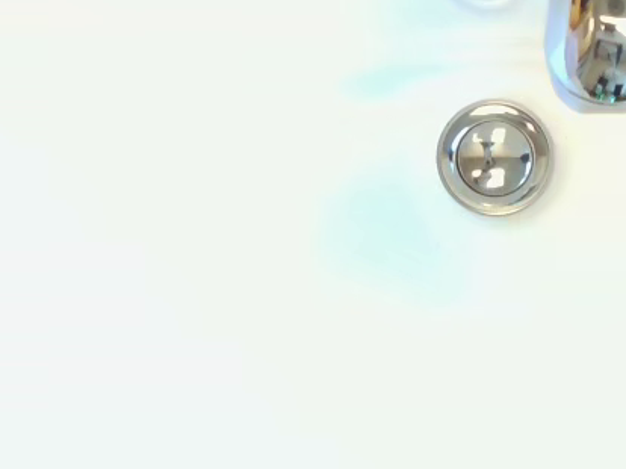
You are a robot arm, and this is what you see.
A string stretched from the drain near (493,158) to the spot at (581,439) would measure 0.096 m.
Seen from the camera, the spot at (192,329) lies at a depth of 0.305 m.
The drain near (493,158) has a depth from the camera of 0.294 m.
